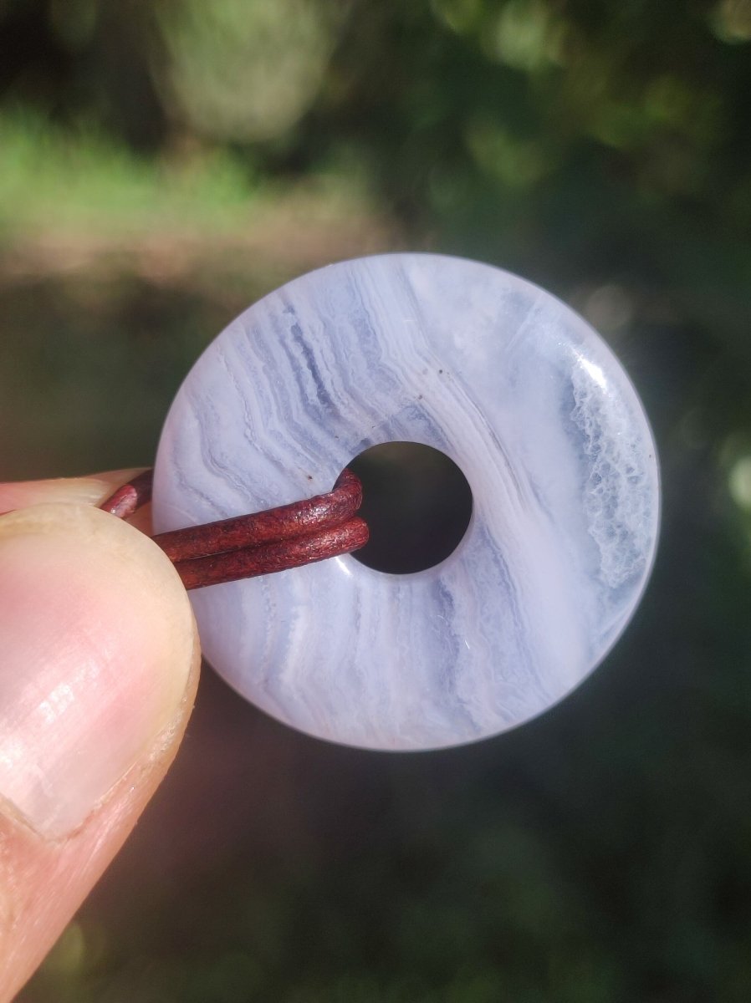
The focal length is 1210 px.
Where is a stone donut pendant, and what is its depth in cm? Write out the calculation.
Position in the image: (507, 455)
Edges: (342, 266), (495, 731)
Size in pixels = sqrt((495 - 342)**2 + (731 - 266)**2) = 490 px
Physical size ~ 2.9 cm
Depth = focal length * physical size / size in pixels = 1210 * 2.9 / 490 = 7.2 cm
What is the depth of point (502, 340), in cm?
7.1
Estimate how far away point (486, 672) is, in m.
0.074
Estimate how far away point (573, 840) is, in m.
0.097
